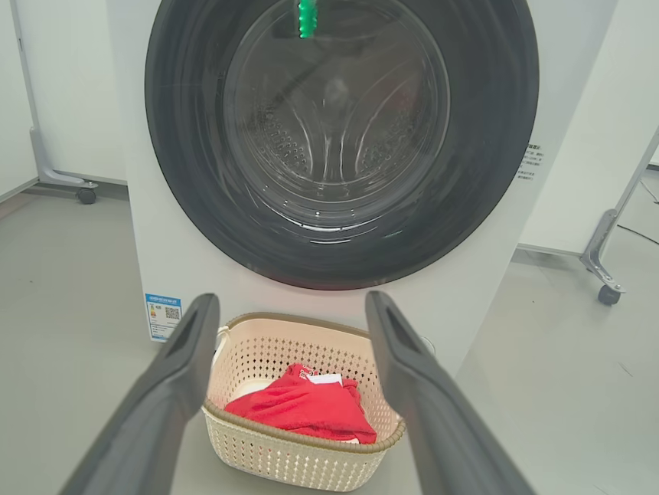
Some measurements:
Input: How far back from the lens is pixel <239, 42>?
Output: Approx. 45.3 centimeters.
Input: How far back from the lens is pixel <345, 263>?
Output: Approx. 55.6 centimeters.
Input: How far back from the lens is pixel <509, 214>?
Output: Approx. 54.7 centimeters.
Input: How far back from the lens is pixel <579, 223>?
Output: Approx. 117.5 centimeters.
